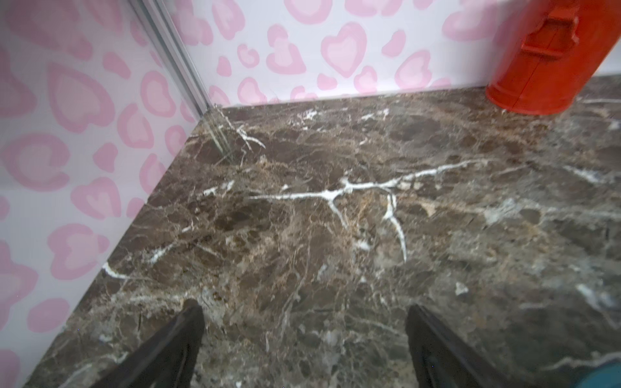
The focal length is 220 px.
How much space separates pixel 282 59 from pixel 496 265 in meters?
0.40

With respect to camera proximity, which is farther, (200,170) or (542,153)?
(200,170)

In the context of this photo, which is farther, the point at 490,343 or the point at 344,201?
the point at 344,201

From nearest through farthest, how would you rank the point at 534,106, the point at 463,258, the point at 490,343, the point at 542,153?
the point at 490,343 → the point at 463,258 → the point at 542,153 → the point at 534,106

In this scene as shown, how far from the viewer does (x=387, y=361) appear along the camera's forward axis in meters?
0.16

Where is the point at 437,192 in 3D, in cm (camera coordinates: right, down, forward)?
(14.3, 0.0, 23.2)

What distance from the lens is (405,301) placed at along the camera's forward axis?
17.7cm

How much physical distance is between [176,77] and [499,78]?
0.51 m

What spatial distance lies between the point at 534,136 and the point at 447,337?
0.30m

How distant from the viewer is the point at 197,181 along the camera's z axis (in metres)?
0.31

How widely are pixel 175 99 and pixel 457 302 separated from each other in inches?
19.74

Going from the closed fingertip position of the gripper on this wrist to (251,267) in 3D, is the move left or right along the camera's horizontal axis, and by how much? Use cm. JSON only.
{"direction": "left", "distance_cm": 5.3}

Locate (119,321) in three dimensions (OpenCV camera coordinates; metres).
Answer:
(-0.176, 0.115, 0.208)

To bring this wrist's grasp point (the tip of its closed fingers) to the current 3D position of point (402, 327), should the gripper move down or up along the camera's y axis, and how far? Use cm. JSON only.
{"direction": "down", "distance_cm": 4.6}

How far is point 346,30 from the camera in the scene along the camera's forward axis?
13.36 inches

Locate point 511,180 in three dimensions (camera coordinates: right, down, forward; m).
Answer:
(0.216, -0.013, 0.226)

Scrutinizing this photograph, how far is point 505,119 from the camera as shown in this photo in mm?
278

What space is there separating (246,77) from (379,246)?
0.38 metres

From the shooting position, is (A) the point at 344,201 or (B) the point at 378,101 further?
(B) the point at 378,101

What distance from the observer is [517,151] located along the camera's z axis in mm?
246

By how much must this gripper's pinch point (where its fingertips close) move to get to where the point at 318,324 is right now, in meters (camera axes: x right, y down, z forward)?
(0.012, 0.050, 0.082)

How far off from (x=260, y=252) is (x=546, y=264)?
0.807 ft

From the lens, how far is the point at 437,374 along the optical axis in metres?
0.08

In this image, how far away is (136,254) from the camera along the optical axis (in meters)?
0.25

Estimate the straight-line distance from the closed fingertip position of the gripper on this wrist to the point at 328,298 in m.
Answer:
0.10

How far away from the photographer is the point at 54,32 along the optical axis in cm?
24.5

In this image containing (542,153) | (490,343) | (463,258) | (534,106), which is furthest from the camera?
(534,106)
